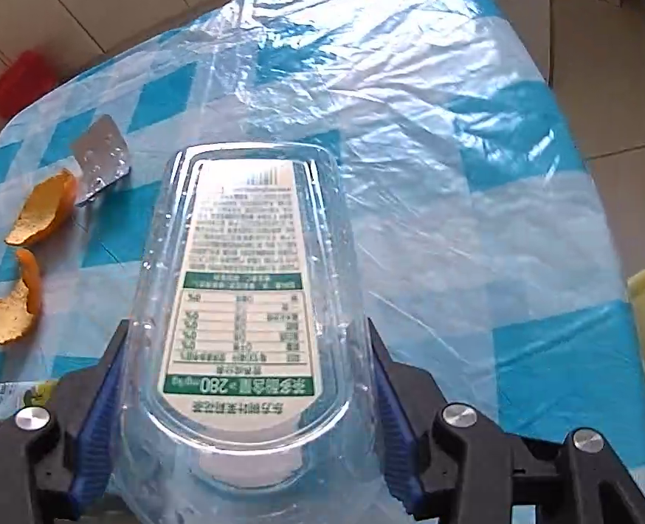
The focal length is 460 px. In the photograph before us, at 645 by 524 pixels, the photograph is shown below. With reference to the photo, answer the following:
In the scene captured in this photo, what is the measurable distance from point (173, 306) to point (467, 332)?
0.10 m

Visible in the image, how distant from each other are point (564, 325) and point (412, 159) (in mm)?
98

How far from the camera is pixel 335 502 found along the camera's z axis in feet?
0.27

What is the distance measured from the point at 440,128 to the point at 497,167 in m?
0.04

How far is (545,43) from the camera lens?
24.41 inches

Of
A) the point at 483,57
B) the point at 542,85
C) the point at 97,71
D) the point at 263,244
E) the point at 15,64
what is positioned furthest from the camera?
the point at 15,64

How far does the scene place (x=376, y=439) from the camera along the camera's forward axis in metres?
0.09

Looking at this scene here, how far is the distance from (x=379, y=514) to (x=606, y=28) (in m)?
0.95

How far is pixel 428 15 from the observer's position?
0.24 m

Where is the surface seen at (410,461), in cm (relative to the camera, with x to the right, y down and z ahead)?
(1.7, 3.6, 7.5)

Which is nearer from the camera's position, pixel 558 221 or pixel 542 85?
pixel 558 221

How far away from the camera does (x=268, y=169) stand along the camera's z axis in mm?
114

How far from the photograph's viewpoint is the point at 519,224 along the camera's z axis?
16.2 cm

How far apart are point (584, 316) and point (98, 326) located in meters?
0.23

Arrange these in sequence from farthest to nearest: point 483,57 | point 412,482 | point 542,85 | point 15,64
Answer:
point 15,64
point 483,57
point 542,85
point 412,482

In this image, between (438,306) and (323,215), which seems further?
(438,306)

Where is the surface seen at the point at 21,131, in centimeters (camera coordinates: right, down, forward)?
(-31.5, -13.5, 38.8)

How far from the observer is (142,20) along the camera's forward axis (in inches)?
47.25

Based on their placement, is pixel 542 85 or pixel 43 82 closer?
pixel 542 85

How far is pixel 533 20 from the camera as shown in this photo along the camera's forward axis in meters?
0.60

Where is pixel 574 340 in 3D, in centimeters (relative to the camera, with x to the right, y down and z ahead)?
(8.5, 2.8, 13.4)

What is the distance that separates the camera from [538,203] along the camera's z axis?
16.2 centimetres

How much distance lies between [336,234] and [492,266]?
80 mm
